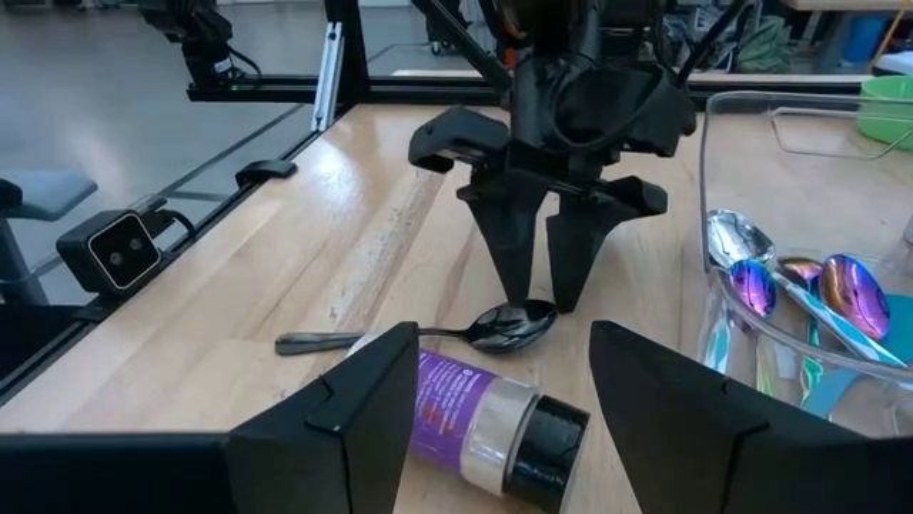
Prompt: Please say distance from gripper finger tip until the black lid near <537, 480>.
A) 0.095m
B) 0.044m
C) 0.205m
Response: A) 0.095m

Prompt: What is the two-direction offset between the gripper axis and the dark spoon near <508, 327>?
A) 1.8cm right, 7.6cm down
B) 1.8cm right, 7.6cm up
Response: A) 1.8cm right, 7.6cm down

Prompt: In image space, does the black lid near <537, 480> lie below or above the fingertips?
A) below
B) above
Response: A) below

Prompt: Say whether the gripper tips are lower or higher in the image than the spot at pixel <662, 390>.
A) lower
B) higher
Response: B) higher

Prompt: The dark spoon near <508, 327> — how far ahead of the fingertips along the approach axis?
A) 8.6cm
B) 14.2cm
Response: B) 14.2cm

